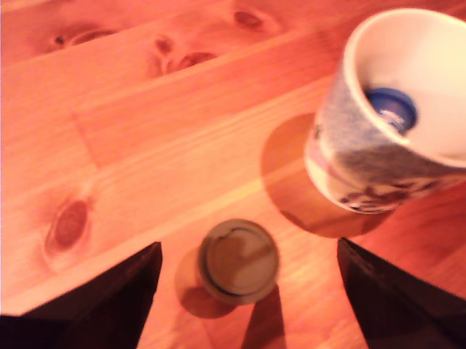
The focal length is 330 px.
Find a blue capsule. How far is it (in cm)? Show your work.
Position in the image: (392, 110)
Edges: (374, 88), (415, 125)
Span in pixels = √((415 − 374)² + (125 − 88)²) = 55 px
True span ≈ 3.2 cm
Depth = focal length × true span / span in pixels = 330 × 3.2 / 55 = 19.2 cm
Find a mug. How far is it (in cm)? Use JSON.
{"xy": [364, 153], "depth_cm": 14.3}
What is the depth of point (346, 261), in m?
0.12
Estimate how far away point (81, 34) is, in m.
0.23
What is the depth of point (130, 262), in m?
0.11
